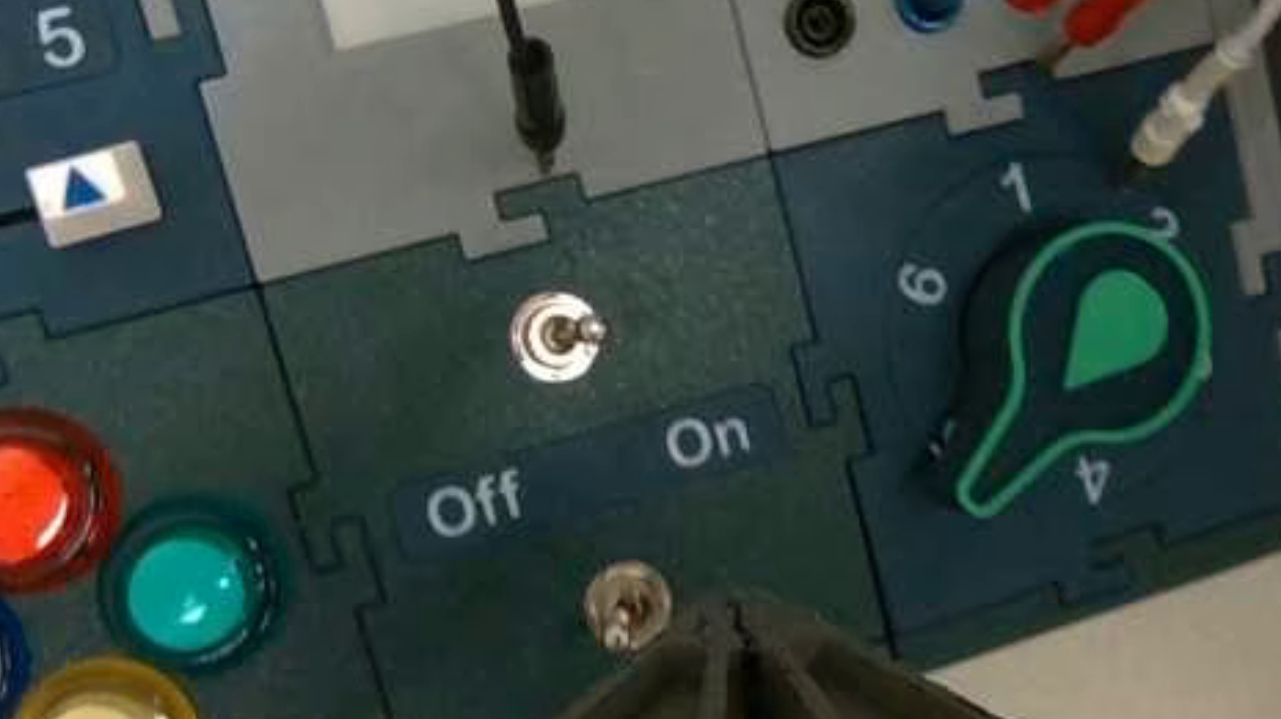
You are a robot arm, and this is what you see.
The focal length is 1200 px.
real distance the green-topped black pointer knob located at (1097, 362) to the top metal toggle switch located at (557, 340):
10.3 cm
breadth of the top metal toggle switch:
1.8 cm
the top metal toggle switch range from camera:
22.8 cm
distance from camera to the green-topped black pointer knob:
22.6 cm
